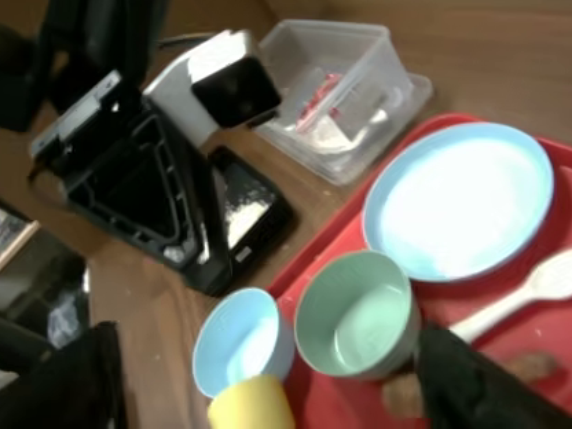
The off-center distance of the mint bowl near (356, 319) from the gripper centerline is 8 cm to the right.
In the pointing direction, the distance still to close between the jaws and the mint bowl near (356, 319) is 27 cm.
The separation between the fingertips and the white spoon near (528, 294) measures 32 cm.
